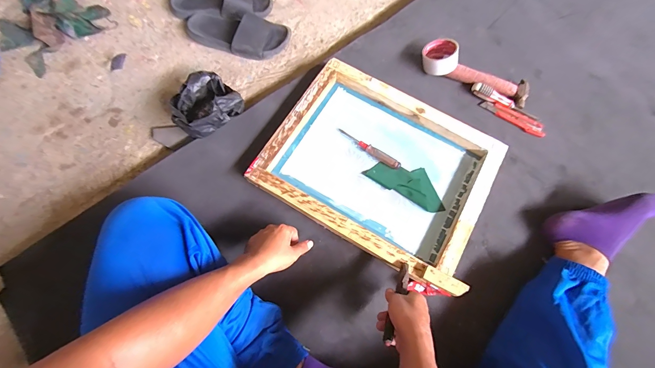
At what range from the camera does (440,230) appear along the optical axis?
0.659 m

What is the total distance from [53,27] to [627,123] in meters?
1.466

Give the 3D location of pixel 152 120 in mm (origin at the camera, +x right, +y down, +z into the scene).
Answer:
(-440, -158, 761)

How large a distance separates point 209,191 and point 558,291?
70.2 centimetres

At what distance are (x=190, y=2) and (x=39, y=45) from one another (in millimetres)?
407

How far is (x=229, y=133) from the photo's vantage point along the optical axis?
710 millimetres

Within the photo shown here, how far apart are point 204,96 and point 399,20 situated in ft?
1.805

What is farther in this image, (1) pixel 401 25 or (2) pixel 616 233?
(1) pixel 401 25

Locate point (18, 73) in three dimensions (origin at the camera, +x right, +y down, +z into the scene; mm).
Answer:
(-773, -277, 755)

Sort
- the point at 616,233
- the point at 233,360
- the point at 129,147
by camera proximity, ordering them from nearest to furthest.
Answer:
the point at 233,360 → the point at 616,233 → the point at 129,147

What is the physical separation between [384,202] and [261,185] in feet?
0.899

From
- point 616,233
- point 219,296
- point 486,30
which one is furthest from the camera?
point 486,30

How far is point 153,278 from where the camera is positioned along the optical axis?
1.577 feet

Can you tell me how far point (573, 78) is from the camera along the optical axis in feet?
2.549

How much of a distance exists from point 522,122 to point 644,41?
15.90 inches

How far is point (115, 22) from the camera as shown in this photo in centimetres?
83.8

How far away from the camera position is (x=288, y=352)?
539 mm

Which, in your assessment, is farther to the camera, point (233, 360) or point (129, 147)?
point (129, 147)

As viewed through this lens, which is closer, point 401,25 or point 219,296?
point 219,296

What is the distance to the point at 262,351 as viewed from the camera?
0.523 meters

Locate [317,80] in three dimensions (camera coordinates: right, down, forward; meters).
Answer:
(-0.025, -0.251, 0.743)

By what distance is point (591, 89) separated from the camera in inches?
30.21

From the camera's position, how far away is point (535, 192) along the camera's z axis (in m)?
0.699
